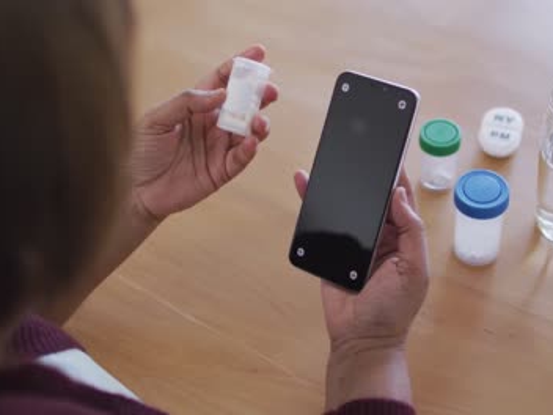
Question: Which of the black smartphone @ (x=352, y=179) and the white pill bottle @ (x=479, y=216) is the physically bigger object?
Answer: The black smartphone

Question: Grasp planning: width of the black smartphone @ (x=352, y=179) (centimeters)?
Answer: 6.2 centimeters

Question: To grasp the blue lid @ (x=481, y=194), what opening width is needed (centimeters)?
Answer: 4.2 centimeters

Question: From this vantage point, how far off is the black smartphone @ (x=352, y=179) (centimeters)?
Answer: 97.3 centimeters

Question: Report the depth value at the white pill bottle @ (x=479, y=216). Give it in centimeters.
Answer: 96.1 centimeters

